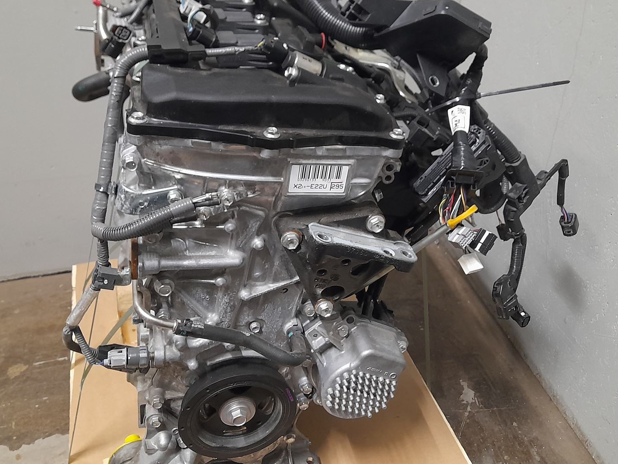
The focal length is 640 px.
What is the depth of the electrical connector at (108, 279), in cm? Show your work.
Edges: (92, 279), (122, 279)
Real size ≈ 3.2 cm
Size in the image = 122 - 92 = 30 px
Distance = focal length × real size / size in the image = 640 × 3.2 / 30 = 68.3 cm
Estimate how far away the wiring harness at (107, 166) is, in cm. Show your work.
Edges: (137, 46), (98, 259)
Real size ≈ 21.4 cm
Size in the image = √((137 - 98)² + (259 - 46)²) = 217 px
Distance = focal length × real size / size in the image = 640 × 21.4 / 217 = 63.1 cm
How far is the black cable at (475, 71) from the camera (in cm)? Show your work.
Edges: (483, 44), (466, 99)
Real size ≈ 6.8 cm
Size in the image = √((483 - 466)² + (99 - 44)²) = 58 px
Distance = focal length × real size / size in the image = 640 × 6.8 / 58 = 75.0 cm
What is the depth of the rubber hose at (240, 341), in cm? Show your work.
Edges: (176, 323), (305, 361)
Real size ≈ 15.3 cm
Size in the image = √((305 - 176)² + (361 - 323)²) = 134 px
Distance = focal length × real size / size in the image = 640 × 15.3 / 134 = 73.1 cm
